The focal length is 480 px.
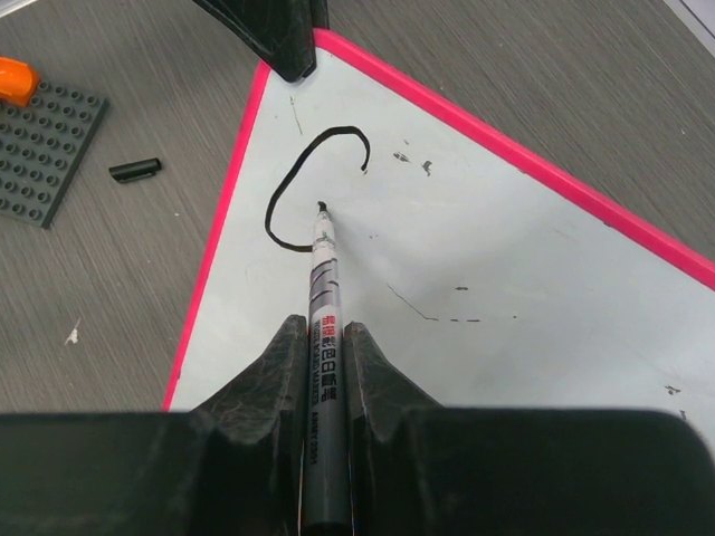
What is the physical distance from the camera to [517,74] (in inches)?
17.30

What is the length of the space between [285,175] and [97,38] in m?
0.376

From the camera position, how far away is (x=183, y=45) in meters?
0.442

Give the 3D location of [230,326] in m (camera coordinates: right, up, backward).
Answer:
(-0.066, -0.030, -0.247)

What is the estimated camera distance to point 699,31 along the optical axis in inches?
17.84

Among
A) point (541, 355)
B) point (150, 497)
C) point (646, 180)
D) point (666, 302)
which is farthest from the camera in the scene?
point (646, 180)

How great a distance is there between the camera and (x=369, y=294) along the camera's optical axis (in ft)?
0.655

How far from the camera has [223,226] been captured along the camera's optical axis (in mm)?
219

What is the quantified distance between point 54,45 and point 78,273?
0.227 m

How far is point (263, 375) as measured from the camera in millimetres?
98

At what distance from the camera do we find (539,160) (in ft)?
0.495

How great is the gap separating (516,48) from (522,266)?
355mm

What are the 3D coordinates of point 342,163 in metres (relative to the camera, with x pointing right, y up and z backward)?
(-0.006, 0.038, -0.179)

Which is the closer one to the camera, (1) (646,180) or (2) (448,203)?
(2) (448,203)

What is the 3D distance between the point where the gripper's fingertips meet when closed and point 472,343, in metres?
0.067

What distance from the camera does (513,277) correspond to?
16.9 centimetres

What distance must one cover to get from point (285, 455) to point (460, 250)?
0.378 ft

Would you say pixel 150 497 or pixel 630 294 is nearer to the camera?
pixel 150 497

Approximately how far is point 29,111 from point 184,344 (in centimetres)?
29.9

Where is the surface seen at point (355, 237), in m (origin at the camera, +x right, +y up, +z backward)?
(-0.001, 0.012, -0.190)

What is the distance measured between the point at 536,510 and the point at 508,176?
13.7 centimetres

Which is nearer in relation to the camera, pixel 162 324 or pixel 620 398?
pixel 620 398

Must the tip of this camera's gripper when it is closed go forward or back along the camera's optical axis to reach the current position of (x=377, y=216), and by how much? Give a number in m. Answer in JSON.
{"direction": "forward", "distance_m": 0.033}

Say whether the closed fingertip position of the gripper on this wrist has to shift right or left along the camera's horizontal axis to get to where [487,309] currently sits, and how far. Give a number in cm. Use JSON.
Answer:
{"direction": "right", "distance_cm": 5.7}

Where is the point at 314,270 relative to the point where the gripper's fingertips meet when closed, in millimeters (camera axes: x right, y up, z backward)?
(-5, 19, -11)

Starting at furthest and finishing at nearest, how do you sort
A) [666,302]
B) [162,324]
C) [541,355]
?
[162,324] → [541,355] → [666,302]

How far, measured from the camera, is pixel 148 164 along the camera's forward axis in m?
0.404
